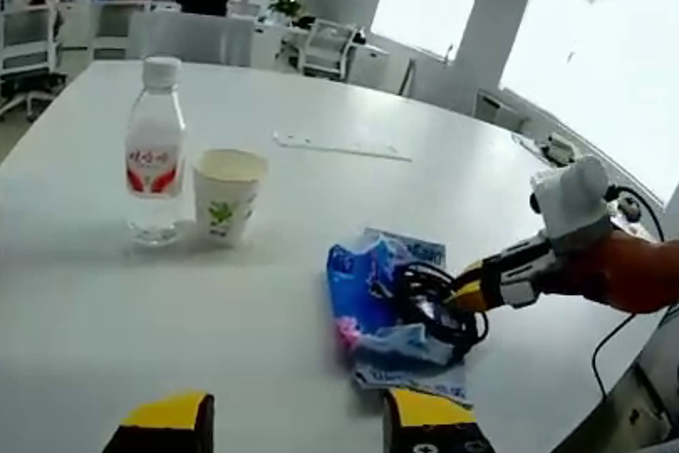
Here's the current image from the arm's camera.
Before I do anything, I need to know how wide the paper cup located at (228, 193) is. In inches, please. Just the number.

2.4

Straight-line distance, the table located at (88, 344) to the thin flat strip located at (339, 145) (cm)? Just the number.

54.9

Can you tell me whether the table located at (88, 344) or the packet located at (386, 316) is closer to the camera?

table

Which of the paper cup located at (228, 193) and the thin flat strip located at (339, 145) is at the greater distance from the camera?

thin flat strip

